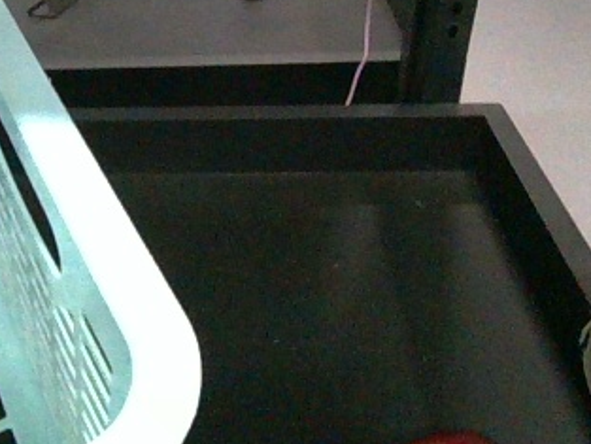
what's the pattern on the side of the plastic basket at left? rows of slots and small holes
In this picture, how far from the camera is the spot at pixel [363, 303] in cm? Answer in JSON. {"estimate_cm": 68.3}
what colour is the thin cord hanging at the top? pink
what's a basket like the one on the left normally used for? It's normally used for holding and carrying things like laundry or household items.
